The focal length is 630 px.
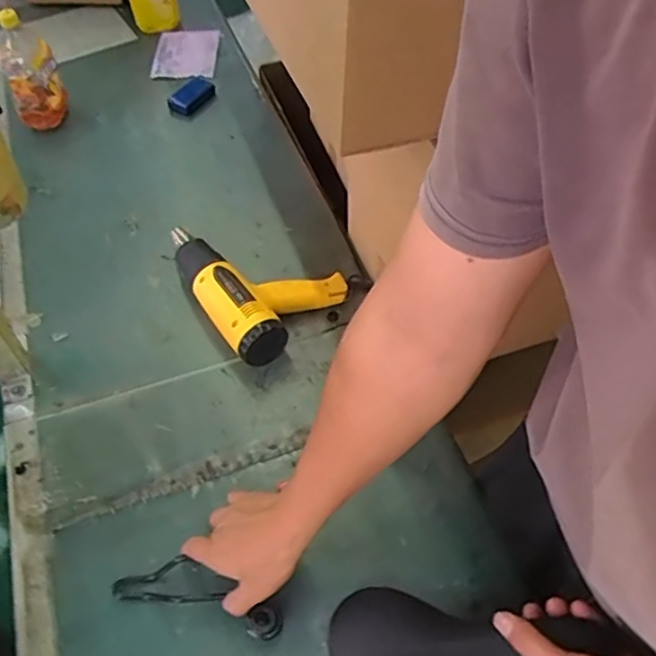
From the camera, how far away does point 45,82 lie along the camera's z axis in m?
1.18

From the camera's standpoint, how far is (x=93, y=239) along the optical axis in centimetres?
100.9

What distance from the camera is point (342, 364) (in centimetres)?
48.7

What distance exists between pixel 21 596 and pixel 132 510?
145 millimetres

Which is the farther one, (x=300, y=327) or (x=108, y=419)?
(x=300, y=327)

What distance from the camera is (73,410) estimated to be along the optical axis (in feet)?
2.67

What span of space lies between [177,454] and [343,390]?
0.37 metres

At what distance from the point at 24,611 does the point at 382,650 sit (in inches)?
15.54

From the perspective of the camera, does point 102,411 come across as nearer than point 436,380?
No

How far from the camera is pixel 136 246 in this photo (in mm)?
1010

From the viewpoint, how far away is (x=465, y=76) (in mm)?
309

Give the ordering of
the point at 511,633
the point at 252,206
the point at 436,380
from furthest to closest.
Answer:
the point at 252,206
the point at 511,633
the point at 436,380

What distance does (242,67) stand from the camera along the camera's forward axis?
4.413ft

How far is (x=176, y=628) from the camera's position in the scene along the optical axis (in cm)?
65.9

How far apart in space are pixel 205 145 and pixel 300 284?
16.61 inches

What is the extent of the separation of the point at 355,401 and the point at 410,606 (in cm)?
26.4

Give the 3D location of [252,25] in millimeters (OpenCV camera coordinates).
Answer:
(-235, -936, 1930)

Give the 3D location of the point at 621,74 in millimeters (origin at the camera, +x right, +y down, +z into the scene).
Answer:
(111, -96, 241)

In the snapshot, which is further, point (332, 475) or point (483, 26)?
point (332, 475)

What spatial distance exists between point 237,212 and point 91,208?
250mm

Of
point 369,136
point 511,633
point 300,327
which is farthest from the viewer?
point 300,327

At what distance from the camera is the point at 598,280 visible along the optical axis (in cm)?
33.3

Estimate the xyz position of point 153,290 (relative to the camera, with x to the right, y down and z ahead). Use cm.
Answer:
(-26.9, -5.7, 95.4)
